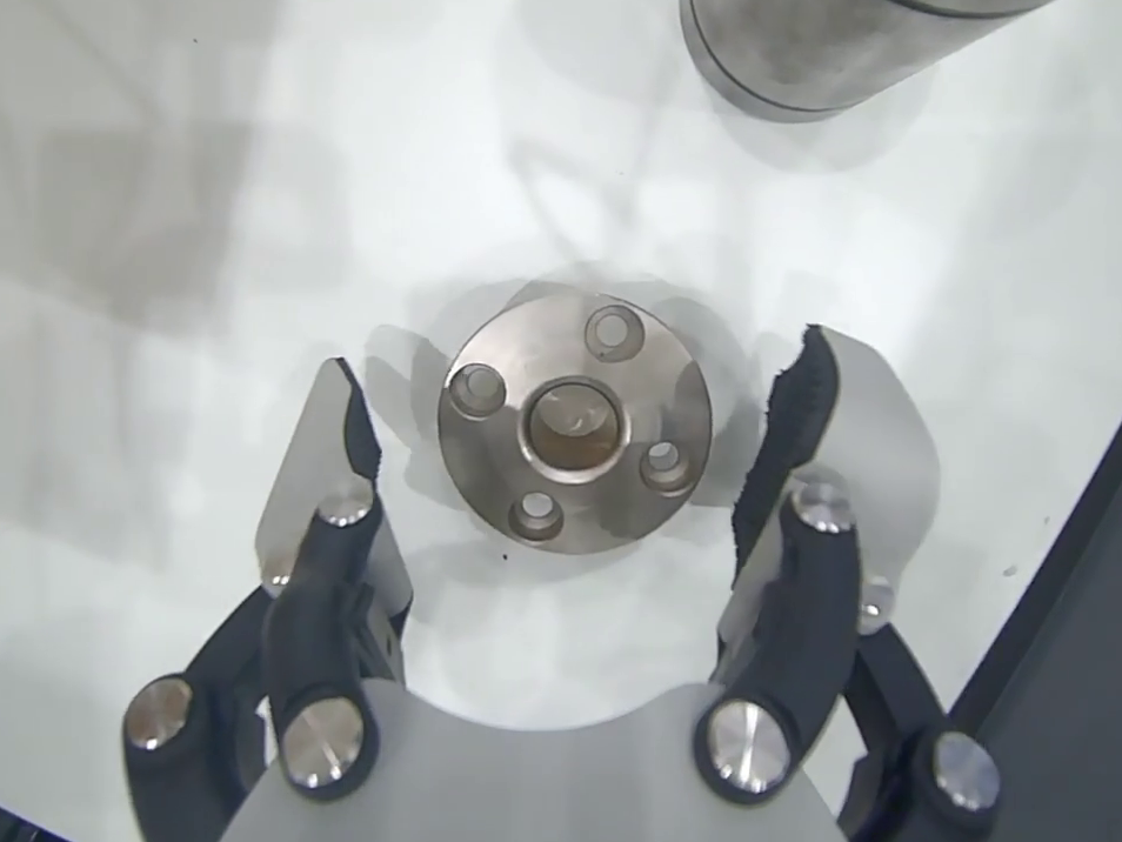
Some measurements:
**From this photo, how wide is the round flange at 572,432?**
Approximately 52 mm.

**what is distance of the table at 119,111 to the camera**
Roughly 127 mm.

